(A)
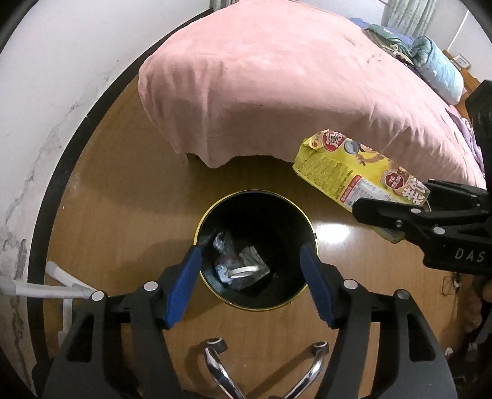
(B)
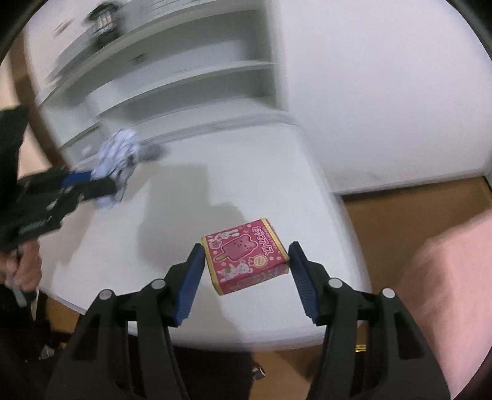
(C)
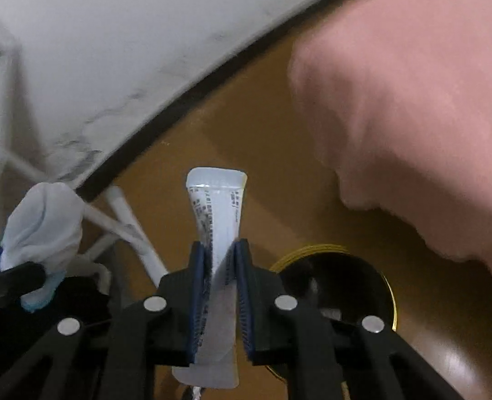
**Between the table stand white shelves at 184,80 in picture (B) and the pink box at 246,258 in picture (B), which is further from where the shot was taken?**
Depth comparison of the pink box at 246,258 in picture (B) and the table stand white shelves at 184,80 in picture (B): the farther is the table stand white shelves.

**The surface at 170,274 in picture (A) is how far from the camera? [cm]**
The distance from the camera to the surface at 170,274 in picture (A) is 8.4 cm.

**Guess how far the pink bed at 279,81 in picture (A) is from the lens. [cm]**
From where the picture was taken, the pink bed at 279,81 in picture (A) is about 31.6 cm away.

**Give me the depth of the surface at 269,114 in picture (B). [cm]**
As far as I can tell, the surface at 269,114 in picture (B) is 40.9 cm from the camera.

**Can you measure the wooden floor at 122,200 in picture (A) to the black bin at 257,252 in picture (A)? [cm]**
Between the wooden floor at 122,200 in picture (A) and the black bin at 257,252 in picture (A), the distance is 51.0 cm.

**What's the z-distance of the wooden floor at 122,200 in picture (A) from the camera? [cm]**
Measured from the camera, the wooden floor at 122,200 in picture (A) is 60.0 cm away.

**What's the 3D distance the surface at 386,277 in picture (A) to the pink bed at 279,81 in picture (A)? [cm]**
The Euclidean distance from the surface at 386,277 in picture (A) to the pink bed at 279,81 in picture (A) measures 82.1 cm.

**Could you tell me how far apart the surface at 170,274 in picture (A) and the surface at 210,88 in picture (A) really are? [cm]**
The real-world distance between the surface at 170,274 in picture (A) and the surface at 210,88 in picture (A) is approximately 35.0 cm.

